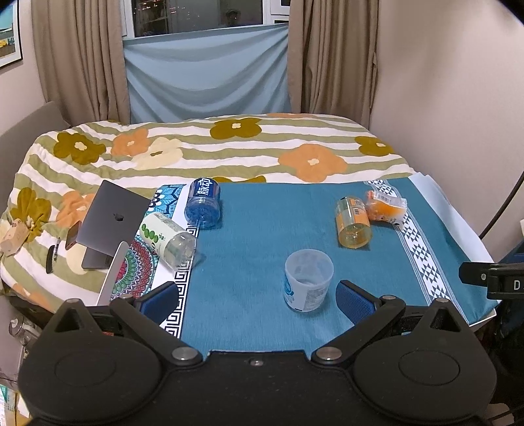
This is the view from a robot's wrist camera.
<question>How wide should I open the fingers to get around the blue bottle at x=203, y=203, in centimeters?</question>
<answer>To fit around the blue bottle at x=203, y=203, the fingers should spread 6.2 centimeters.</answer>
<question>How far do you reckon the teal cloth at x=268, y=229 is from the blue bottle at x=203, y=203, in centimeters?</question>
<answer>The estimated distance from the blue bottle at x=203, y=203 to the teal cloth at x=268, y=229 is 12.9 centimeters.</answer>
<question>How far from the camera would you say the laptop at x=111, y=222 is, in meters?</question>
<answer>Along the camera's viewing axis, the laptop at x=111, y=222 is 0.649 meters out.</answer>
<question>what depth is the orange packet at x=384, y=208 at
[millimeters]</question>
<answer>The estimated depth of the orange packet at x=384, y=208 from the camera is 423 millimeters.</answer>
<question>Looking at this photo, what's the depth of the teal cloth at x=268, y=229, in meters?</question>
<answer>Measured from the camera, the teal cloth at x=268, y=229 is 0.454 meters away.</answer>
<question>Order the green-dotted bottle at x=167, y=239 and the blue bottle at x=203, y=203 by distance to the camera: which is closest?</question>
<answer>When the green-dotted bottle at x=167, y=239 and the blue bottle at x=203, y=203 are compared by distance to the camera, the closer is the green-dotted bottle.</answer>
